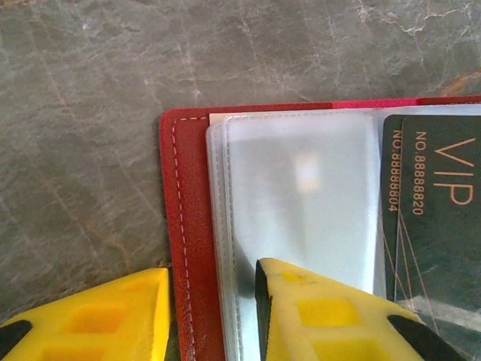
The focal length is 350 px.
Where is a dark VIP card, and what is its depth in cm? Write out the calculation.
Position in the image: (447, 228)
Edge pixels: (446, 116), (446, 328)
Apparent size = 328 − 116 = 212 px
True size ≈ 6.7 cm
Distance from the camera = focal length × true size / apparent size = 350 × 6.7 / 212 = 11.1 cm
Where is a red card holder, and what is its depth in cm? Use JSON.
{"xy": [183, 127], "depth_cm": 9.3}
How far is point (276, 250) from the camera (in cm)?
9.7
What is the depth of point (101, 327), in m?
0.071
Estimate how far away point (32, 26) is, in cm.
8.3
